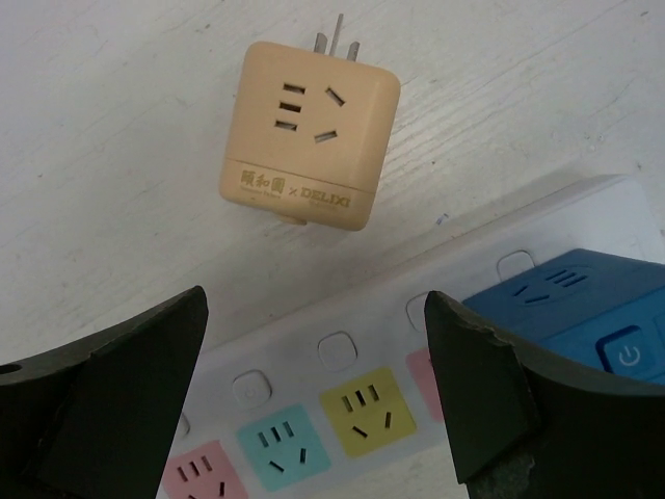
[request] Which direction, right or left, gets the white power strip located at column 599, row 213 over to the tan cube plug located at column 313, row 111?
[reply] left
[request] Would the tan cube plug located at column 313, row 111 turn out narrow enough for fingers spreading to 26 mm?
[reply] no
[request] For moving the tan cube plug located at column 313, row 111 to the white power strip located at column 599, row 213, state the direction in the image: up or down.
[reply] down
